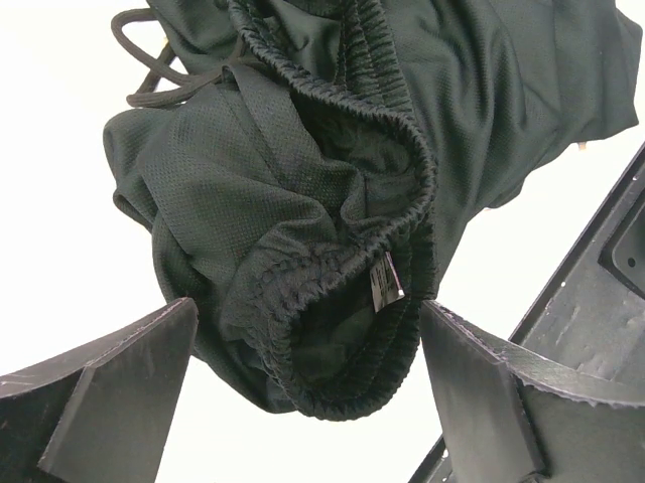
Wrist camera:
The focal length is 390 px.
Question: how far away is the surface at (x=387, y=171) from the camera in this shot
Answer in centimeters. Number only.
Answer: 17.9

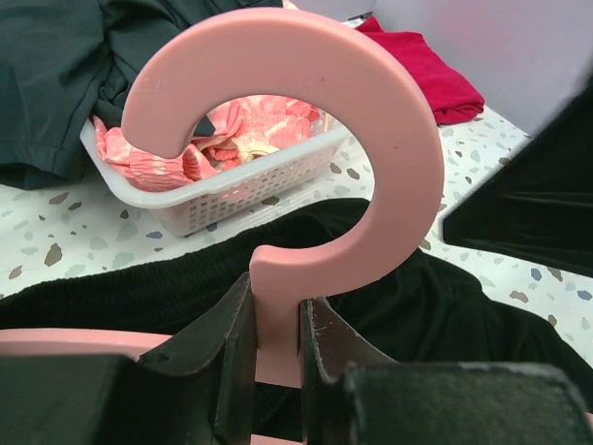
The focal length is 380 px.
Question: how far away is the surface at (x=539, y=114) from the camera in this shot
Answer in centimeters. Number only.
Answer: 58.5

